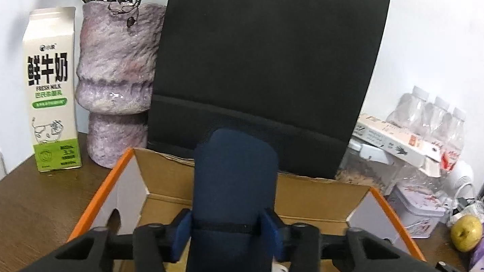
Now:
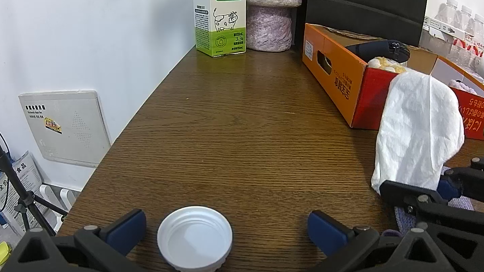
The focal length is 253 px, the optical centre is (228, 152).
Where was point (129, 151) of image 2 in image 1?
out of view
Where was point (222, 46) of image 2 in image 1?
[48, 160]
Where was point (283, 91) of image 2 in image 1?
hidden
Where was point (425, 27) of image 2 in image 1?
[354, 145]
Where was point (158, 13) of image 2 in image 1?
hidden
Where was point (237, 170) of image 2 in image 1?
out of view
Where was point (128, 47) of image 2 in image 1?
[19, 118]
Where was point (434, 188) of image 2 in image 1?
out of view
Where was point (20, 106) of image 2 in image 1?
out of view
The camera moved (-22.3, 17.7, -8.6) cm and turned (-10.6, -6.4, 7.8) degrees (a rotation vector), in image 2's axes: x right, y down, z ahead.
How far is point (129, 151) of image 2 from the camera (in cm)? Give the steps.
Match in image 1: out of view, so can't triangulate
Depth by eye ≈ 21.9 cm
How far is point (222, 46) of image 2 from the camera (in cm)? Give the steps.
Match in image 1: (48, 160)
Lens distortion: too large to triangulate
Depth by eye ≈ 42.2 cm
